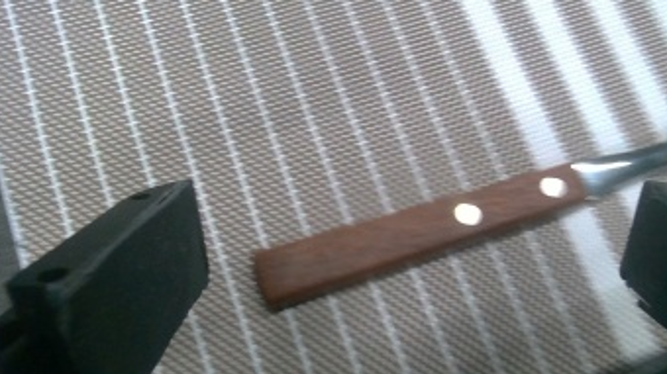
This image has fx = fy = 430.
- Tell me the width of the handle in the real world. In m, please.
- About 0.014 metres.
- How much does the handle measure along its longest side in m?
- It measures roughly 0.098 metres.
- Distance of the handle from the lens in m?
- About 0.115 metres from the camera.
- Tell me the distance from the viewpoint to the placemat. In m, please.
- That's 0.132 metres.
